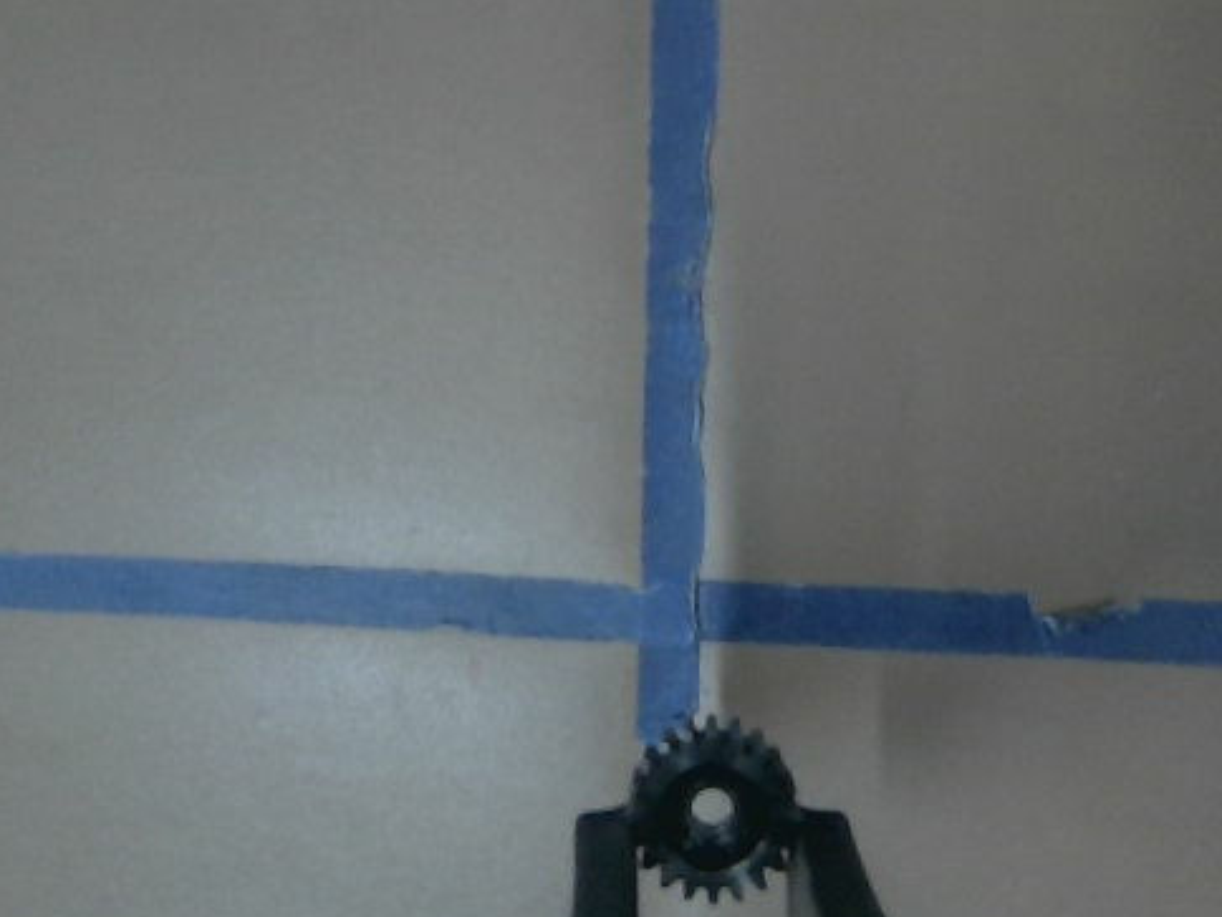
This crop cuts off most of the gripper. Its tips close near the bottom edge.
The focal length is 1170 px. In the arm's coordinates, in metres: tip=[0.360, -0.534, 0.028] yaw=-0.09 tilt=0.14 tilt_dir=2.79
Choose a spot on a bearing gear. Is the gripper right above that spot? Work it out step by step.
Bearing gear: pixel (703, 819)
Going straight down, the gripper lands at: (710, 885)
Gap right in the image: about 0.000 m
Gap up in the image: about 0.010 m
Image right, in the arm's axes = (cos(yaw), sin(yaw)) = (cos(-0.09), sin(-0.09)) = (0.996, -0.090)
Image up, in the arm's axes = (-sin(yaw), cos(yaw)) = (0.090, 0.996)
Move = gap right * image right + gap up * image up = 0.000 * (0.996, -0.090) + 0.010 * (0.090, 0.996) = (0.001, 0.010) m
New position = tip + move = (0.360, -0.534) + (0.001, 0.010) = (0.361, -0.524) m
Length of the move = sqrt(0.001^2 + 0.010^2) = 0.010 m
Lined up (within 0.02 m)? 0.010 < 0.02, so yes
